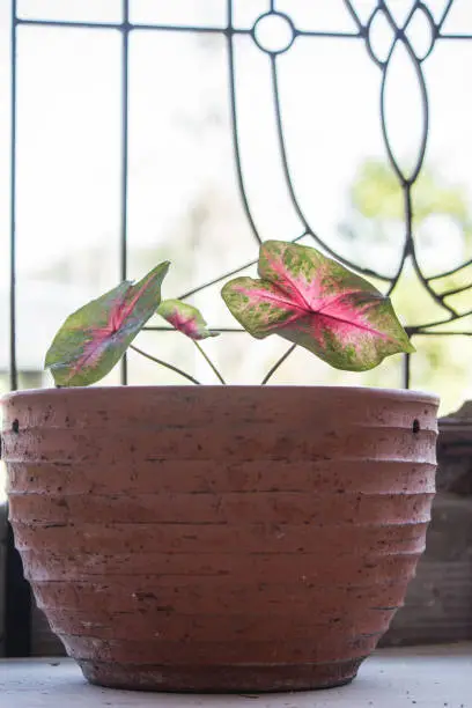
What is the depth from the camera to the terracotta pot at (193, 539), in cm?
127.9
